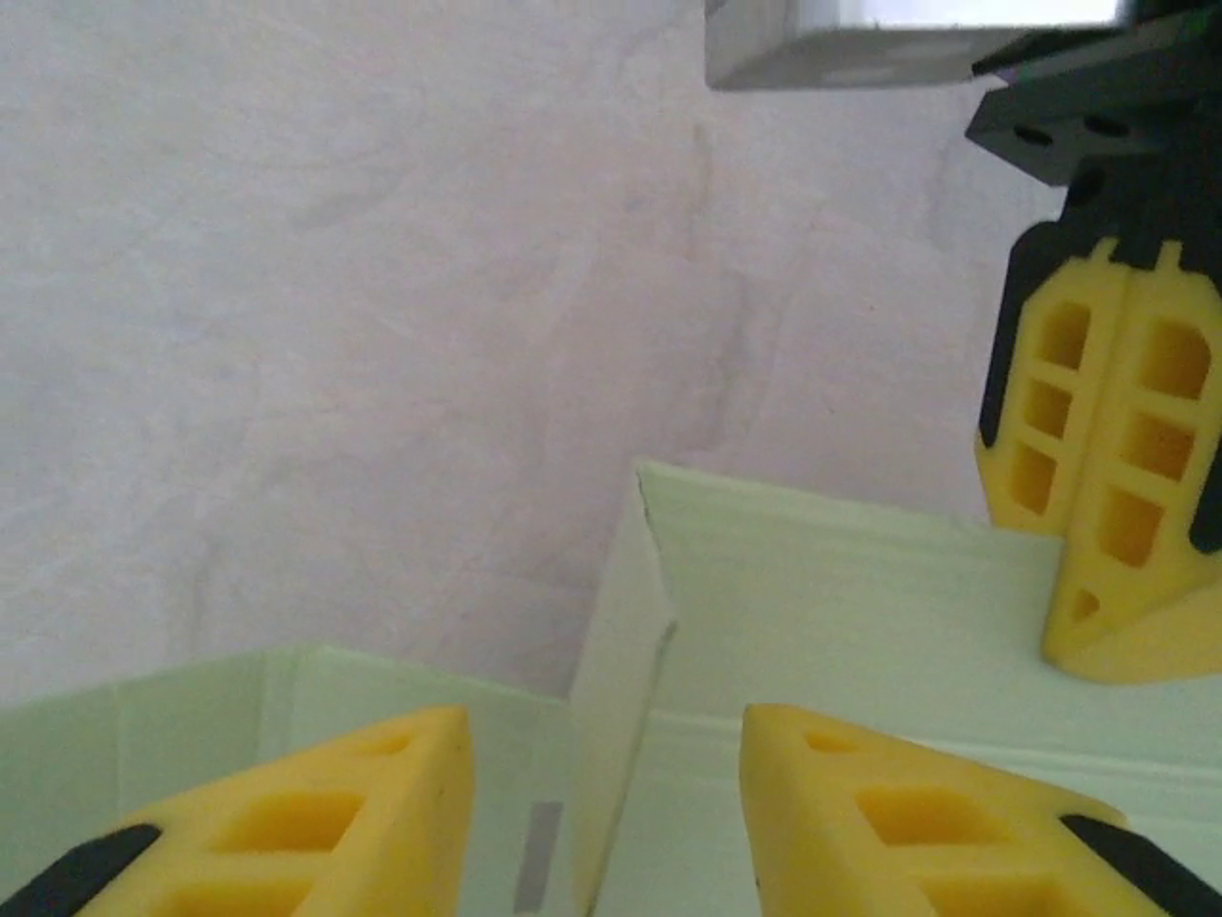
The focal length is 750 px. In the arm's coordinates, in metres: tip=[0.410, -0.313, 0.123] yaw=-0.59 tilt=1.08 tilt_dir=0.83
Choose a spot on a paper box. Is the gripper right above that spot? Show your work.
Paper box: at (860, 593)
Going straight down, the gripper lands at: (498, 845)
Gap right in the image ≈ 0.041 m
Gap up in the image ≈ 0.025 m
Image right, in the arm's axes = (cos(yaw), sin(yaw)) = (cos(-0.59), sin(-0.59)) = (0.831, -0.556)
Image up, in the arm's axes = (-sin(yaw), cos(yaw)) = (0.556, 0.831)
Move = gap right × image right + gap up × image up = 0.041 × (0.831, -0.556) + 0.025 × (0.556, 0.831) = (0.048, -0.002) m
New position = tip + move = (0.410, -0.313) + (0.048, -0.002) = (0.458, -0.315) m
Length of the move = √(0.048² + (-0.002)²) = 0.048 m
Lined up (within 0.02 m)? 0.048 ≥ 0.02, so no
